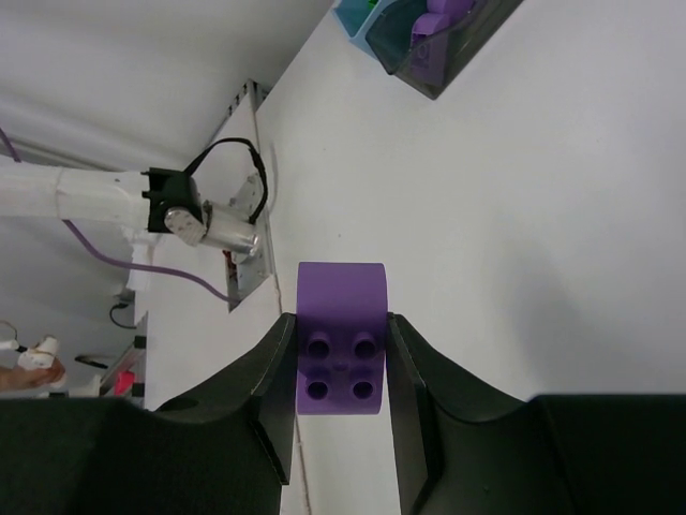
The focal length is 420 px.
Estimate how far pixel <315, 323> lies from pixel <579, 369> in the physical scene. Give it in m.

Looks like 0.217 meters.

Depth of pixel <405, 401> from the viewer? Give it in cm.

It's about 9.9 centimeters away.

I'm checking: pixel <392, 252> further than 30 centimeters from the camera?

yep

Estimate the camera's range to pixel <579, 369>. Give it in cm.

27.8 centimeters from the camera.

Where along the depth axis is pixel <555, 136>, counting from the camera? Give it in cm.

Estimated at 32.3 centimeters.

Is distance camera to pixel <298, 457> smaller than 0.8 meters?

yep

